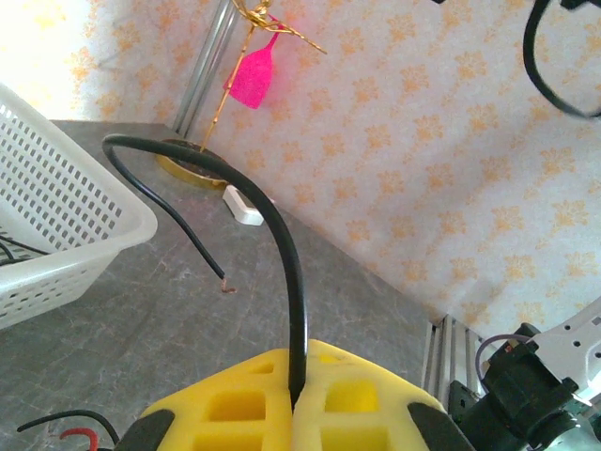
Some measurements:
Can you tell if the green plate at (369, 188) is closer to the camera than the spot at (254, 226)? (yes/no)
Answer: green plate not found
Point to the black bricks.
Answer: not in view
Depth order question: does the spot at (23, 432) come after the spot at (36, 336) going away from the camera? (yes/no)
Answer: no
